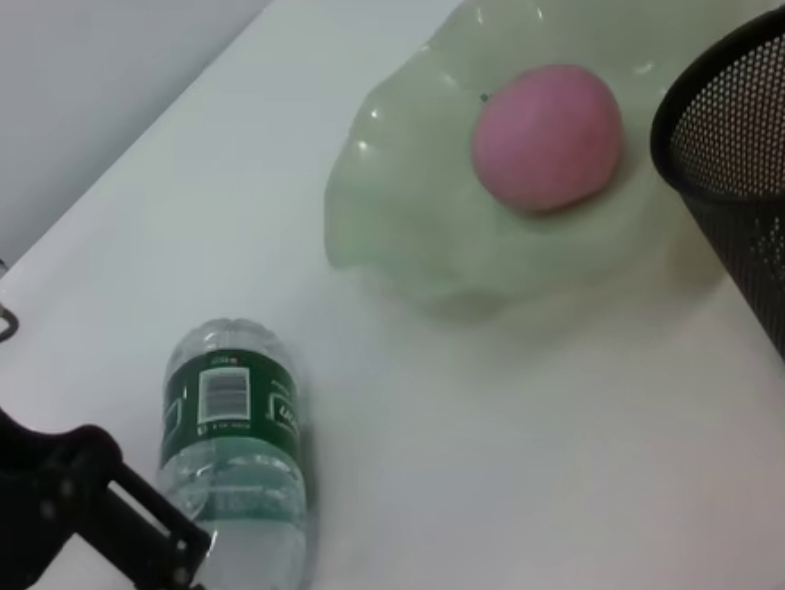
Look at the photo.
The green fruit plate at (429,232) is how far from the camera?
0.510 meters.
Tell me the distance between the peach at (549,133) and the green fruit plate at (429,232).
0.085 meters.
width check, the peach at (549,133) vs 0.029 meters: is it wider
Yes.
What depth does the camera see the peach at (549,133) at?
0.451 meters.
